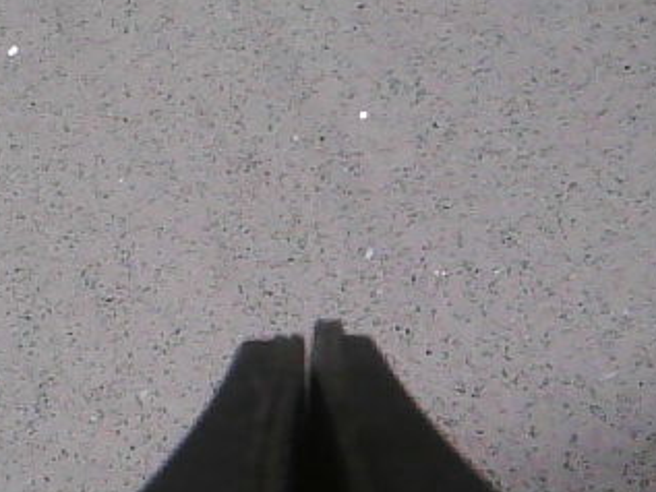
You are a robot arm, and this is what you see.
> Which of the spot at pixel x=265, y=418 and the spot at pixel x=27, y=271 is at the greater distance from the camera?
The spot at pixel x=27, y=271 is further.
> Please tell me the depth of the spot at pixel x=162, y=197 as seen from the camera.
Its depth is about 509 mm.
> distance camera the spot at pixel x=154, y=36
Roughly 559 mm.
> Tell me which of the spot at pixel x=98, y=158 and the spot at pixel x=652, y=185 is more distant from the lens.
The spot at pixel x=98, y=158 sits farther back.
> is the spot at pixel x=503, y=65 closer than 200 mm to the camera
no
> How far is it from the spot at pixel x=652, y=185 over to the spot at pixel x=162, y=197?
Close to 234 mm.
